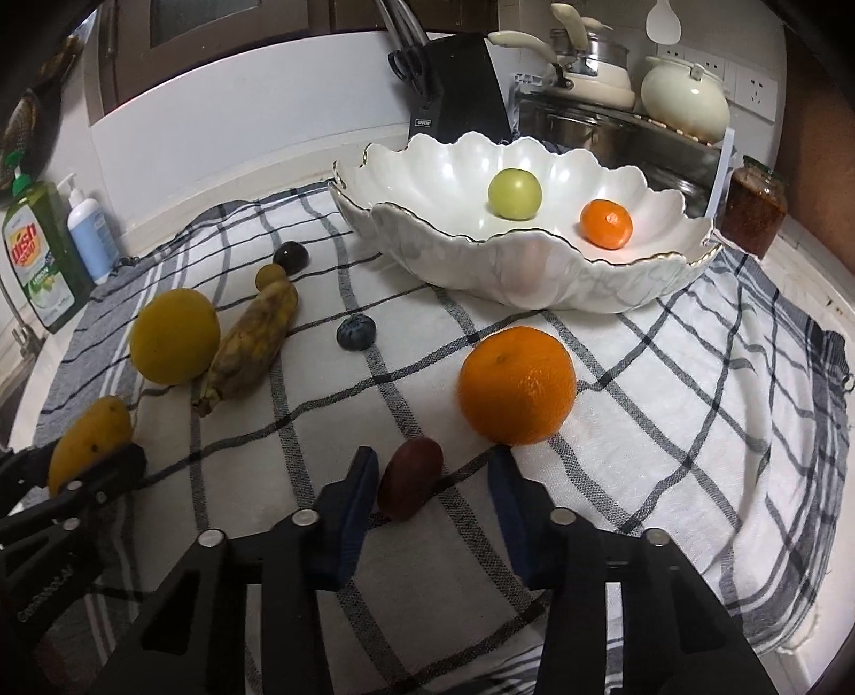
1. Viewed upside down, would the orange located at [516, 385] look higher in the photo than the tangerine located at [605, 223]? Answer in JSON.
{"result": "yes"}
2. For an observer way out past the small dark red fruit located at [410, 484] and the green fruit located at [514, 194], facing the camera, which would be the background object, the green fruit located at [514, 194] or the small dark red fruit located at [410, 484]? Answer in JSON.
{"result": "the small dark red fruit"}
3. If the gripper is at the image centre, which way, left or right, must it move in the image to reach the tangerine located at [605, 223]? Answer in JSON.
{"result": "right"}
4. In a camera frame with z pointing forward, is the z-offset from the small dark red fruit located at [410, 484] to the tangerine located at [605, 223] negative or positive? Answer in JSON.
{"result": "positive"}
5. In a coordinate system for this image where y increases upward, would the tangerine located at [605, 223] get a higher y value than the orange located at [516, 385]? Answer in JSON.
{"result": "yes"}
